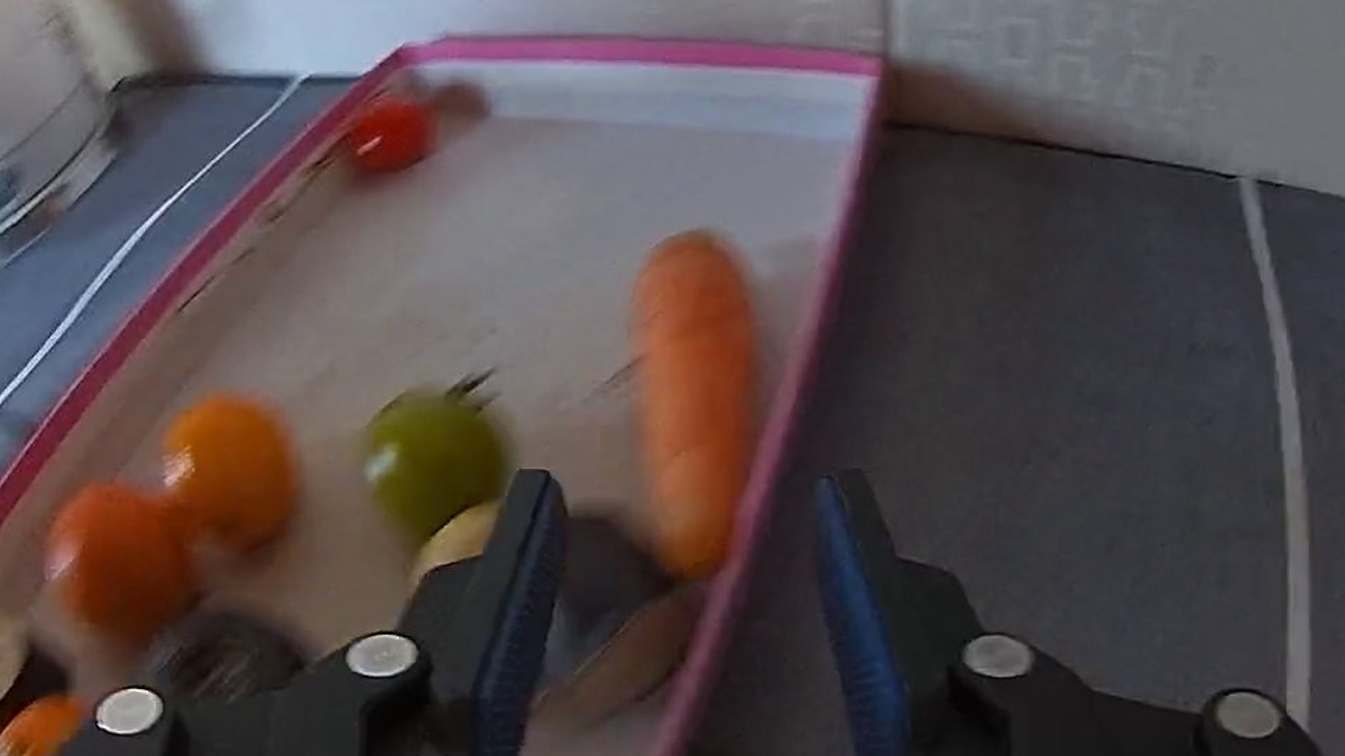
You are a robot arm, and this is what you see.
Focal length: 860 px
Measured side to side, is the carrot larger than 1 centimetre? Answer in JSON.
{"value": true}
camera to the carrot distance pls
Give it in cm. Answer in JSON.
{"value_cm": 19.3}
